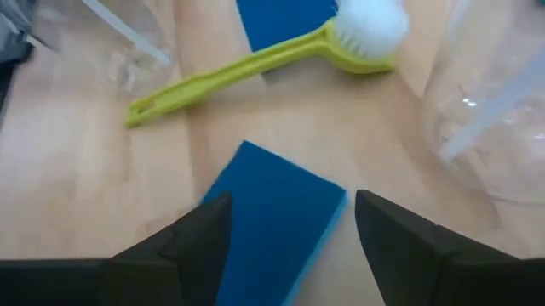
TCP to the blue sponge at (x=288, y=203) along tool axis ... 2.0 centimeters
